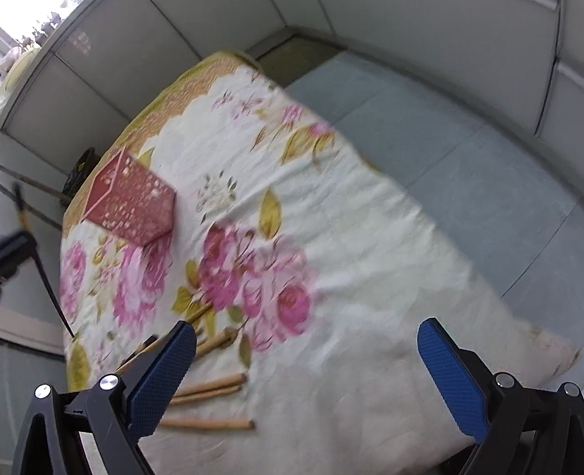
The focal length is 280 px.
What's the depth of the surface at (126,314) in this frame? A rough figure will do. Maybe 30 centimeters.
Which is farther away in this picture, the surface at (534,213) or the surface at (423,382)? It's the surface at (534,213).
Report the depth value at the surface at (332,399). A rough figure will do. That's 17 centimeters.
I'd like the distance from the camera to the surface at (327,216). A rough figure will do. 22 centimeters, roughly.
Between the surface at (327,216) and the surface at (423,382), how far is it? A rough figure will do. Close to 15 centimeters.
